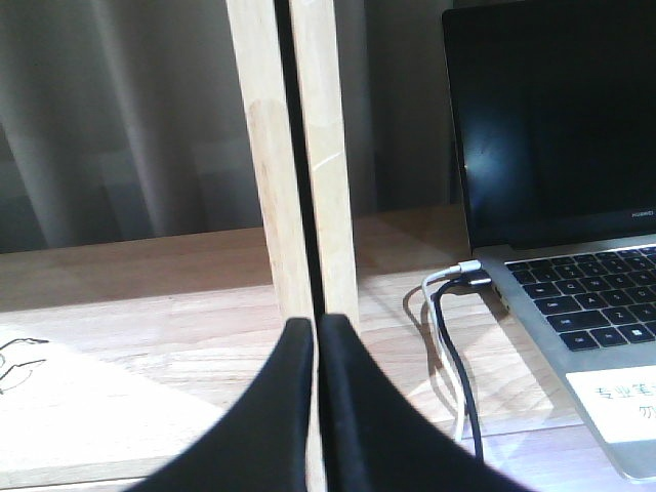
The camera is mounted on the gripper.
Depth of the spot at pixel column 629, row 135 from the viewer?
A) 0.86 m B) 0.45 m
B
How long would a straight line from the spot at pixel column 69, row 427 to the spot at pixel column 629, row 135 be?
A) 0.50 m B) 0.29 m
A
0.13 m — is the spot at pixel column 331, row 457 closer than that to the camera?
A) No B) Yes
B
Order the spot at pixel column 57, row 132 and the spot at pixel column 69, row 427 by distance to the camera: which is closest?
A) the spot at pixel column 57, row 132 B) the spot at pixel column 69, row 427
B
